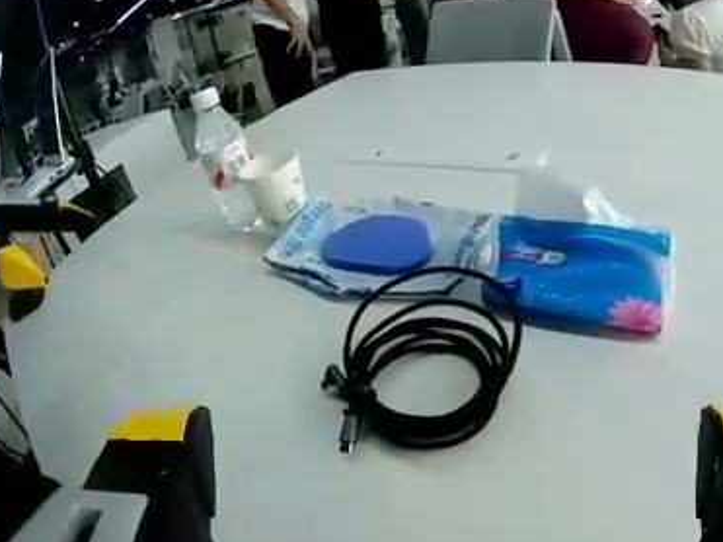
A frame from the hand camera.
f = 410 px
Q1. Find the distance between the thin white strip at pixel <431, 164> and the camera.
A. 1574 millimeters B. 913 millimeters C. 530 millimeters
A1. C. 530 millimeters

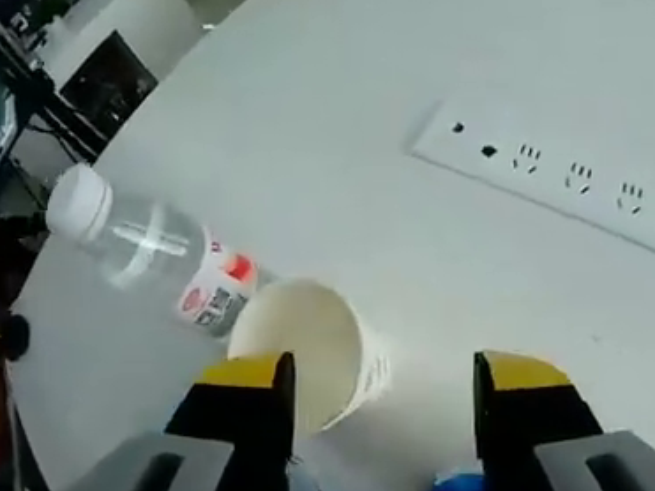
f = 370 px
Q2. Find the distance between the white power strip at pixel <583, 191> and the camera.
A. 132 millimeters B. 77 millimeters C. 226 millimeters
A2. C. 226 millimeters

